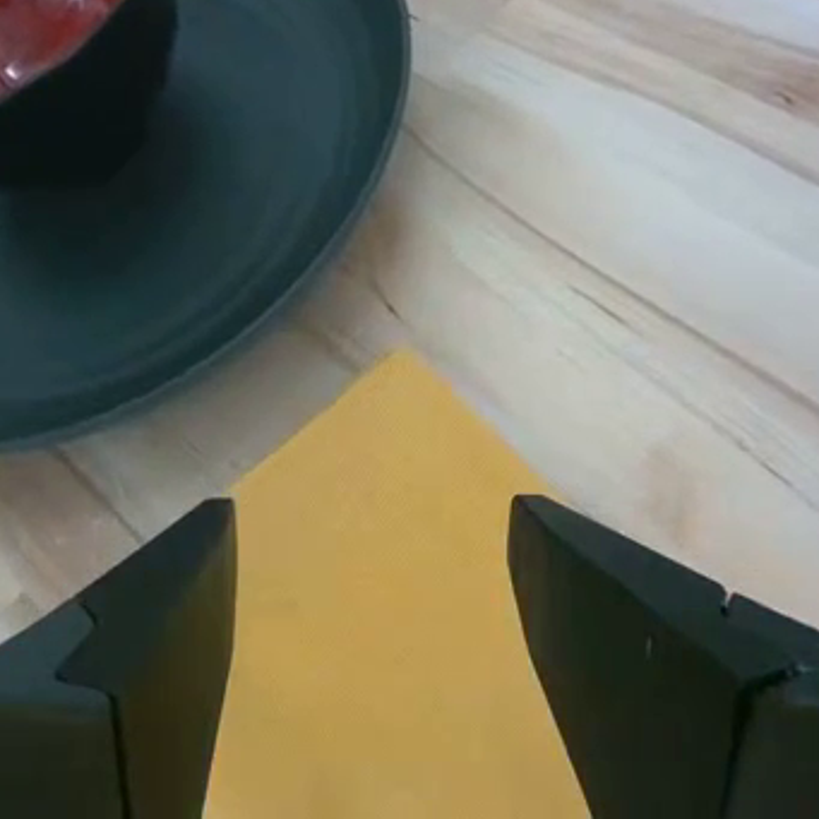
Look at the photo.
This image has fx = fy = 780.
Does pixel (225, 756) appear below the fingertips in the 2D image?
Yes.

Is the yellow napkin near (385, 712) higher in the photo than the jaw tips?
No.

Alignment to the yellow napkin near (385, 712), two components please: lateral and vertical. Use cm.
0.9 cm to the right and 7.8 cm down.

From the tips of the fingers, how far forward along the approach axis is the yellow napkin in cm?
Roughly 4.8 cm.

